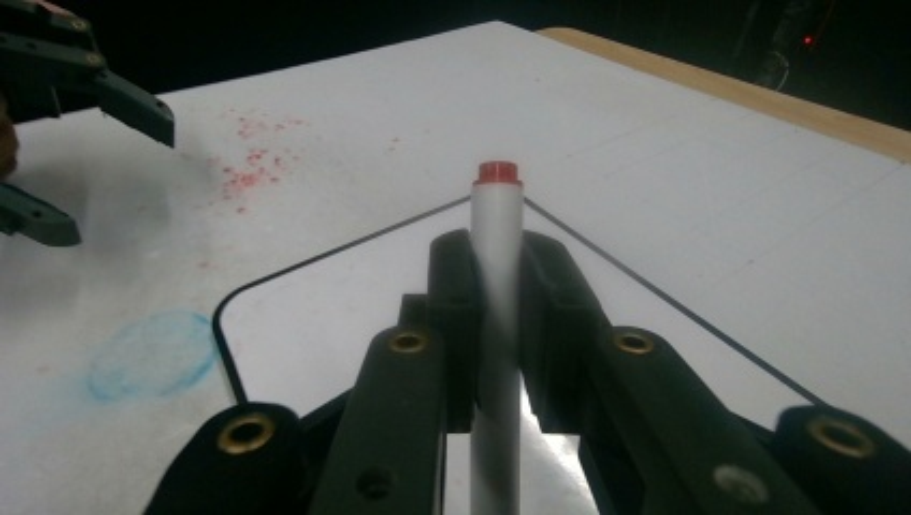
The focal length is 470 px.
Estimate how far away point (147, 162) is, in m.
0.30
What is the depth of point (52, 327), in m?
0.20
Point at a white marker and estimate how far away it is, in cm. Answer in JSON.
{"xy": [497, 187], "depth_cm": 9.1}
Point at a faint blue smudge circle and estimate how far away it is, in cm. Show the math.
Pixel: (155, 359)
Opposite edges: (93, 360), (213, 349)
Apparent span = sqrt((213 - 93)^2 + (360 - 349)^2) = 121 px
Actual span: about 4.7 cm
Depth = focal length * actual span / apparent span = 470 * 4.7 / 121 = 18.3 cm
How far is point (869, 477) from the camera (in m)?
0.05
